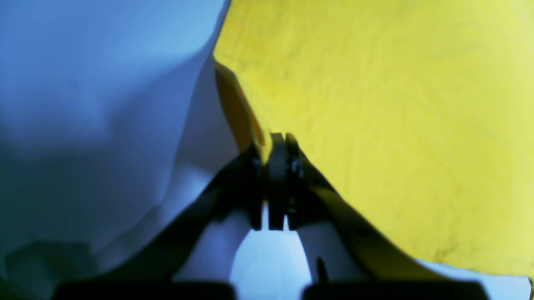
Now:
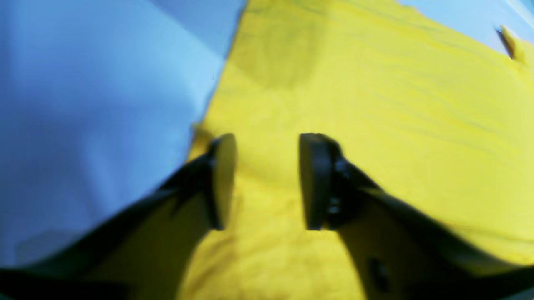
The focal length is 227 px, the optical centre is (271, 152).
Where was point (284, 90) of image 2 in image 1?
out of view
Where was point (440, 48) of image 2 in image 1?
out of view
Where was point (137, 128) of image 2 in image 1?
out of view
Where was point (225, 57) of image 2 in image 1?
out of view
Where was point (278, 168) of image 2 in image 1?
out of view
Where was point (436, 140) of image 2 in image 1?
out of view
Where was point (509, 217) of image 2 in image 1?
[521, 50]
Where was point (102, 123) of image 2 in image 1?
out of view
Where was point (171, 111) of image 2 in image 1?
out of view
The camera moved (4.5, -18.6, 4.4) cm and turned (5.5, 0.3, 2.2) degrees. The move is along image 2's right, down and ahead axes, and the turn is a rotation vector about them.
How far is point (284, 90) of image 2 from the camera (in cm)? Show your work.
Same point in image 1: out of view, so can't triangulate
Depth by eye ~ 21.9 cm
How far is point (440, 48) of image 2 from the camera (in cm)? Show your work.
Same point in image 1: out of view, so can't triangulate
Depth by eye ~ 30.0 cm
